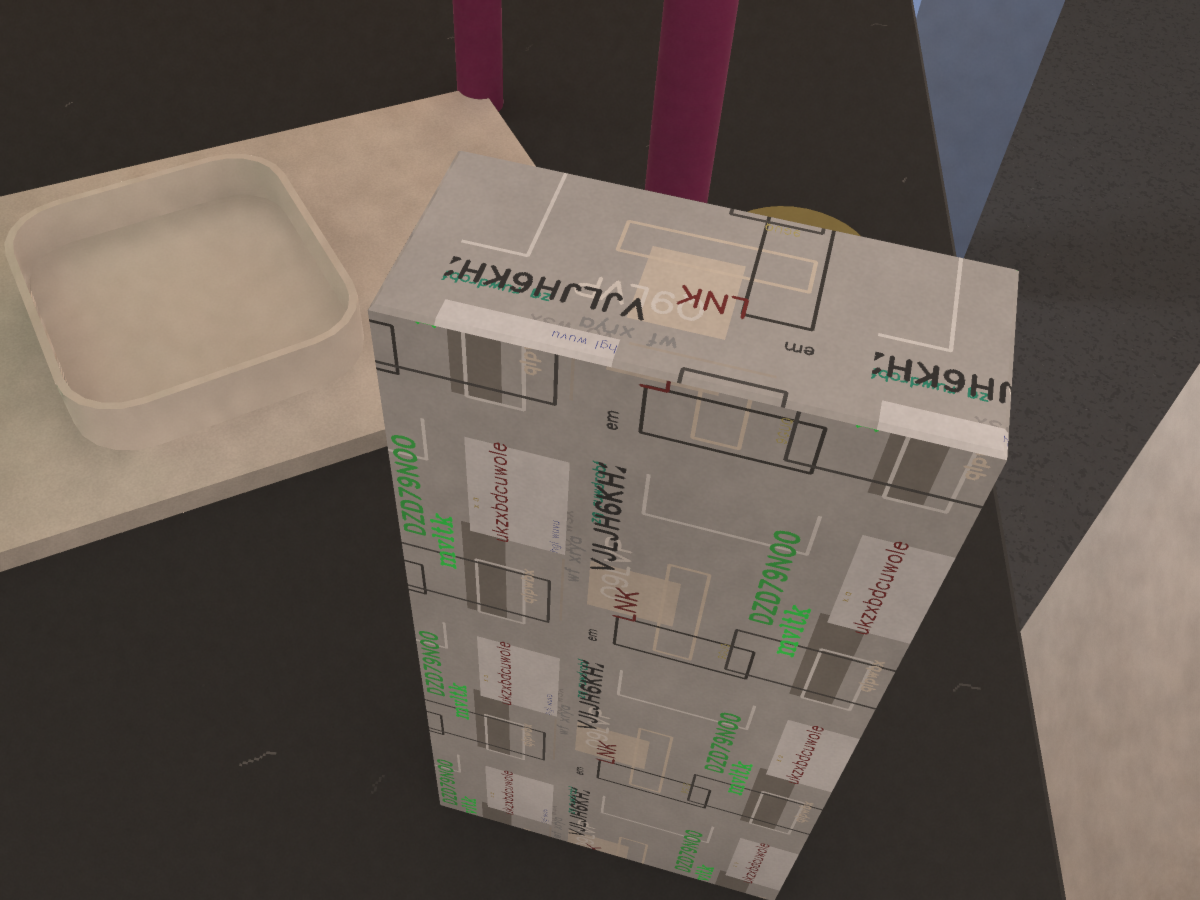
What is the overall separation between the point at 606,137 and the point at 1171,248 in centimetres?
163.7

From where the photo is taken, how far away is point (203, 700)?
1.091ft

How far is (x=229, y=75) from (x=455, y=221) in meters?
0.391

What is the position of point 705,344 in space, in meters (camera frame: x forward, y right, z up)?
(0.167, 0.015, 0.015)

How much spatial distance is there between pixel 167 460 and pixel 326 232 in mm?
118

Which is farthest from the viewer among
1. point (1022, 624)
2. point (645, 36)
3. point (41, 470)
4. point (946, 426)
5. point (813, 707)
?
point (1022, 624)

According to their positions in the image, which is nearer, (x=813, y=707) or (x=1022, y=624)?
(x=813, y=707)

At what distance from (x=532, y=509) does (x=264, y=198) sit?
0.988 feet

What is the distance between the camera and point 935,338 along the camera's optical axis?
170 mm

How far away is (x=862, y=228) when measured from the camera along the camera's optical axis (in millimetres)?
477

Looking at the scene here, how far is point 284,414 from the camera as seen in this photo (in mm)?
388

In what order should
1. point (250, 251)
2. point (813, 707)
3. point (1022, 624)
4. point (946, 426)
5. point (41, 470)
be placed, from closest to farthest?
point (946, 426), point (813, 707), point (41, 470), point (250, 251), point (1022, 624)

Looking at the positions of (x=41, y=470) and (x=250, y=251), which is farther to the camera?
(x=250, y=251)

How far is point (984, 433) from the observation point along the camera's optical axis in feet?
0.523

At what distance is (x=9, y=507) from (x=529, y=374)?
0.258 m

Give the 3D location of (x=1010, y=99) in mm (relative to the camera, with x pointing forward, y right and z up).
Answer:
(1485, 525, 449)

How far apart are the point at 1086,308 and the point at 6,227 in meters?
1.637

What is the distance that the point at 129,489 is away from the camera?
36.6 cm

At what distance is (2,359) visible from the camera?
397 millimetres

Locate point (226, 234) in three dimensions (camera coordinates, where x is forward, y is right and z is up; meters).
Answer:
(0.437, -0.141, 0.081)

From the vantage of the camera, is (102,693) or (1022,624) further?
(1022,624)

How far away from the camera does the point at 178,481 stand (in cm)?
36.9

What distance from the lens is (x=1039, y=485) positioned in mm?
1538
